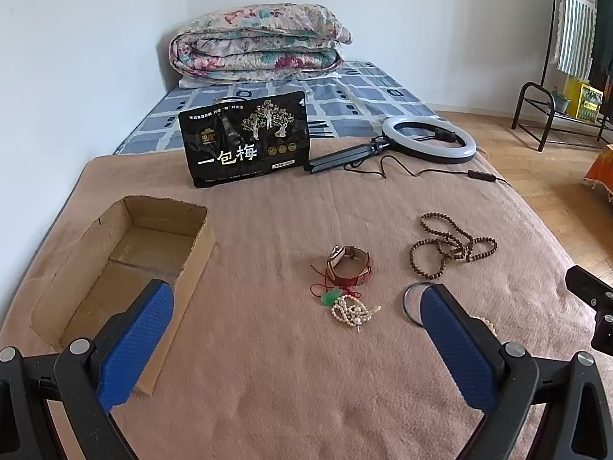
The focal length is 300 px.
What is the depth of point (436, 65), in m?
1.599
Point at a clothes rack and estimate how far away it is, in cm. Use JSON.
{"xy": [536, 104], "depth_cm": 140.8}
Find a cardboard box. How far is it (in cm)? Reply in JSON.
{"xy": [140, 240], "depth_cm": 42.1}
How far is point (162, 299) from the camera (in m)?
0.098
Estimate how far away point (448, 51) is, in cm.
153.7
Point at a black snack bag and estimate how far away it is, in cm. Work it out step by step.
Pixel: (232, 139)
Edge pixels: (184, 149), (306, 123)
Size in the image = sqrt((306 - 184)^2 + (149 - 123)^2) = 125 px
Physical size: about 23.1 cm
Depth = focal length * physical size / size in the image = 300 * 23.1 / 125 = 55.4 cm
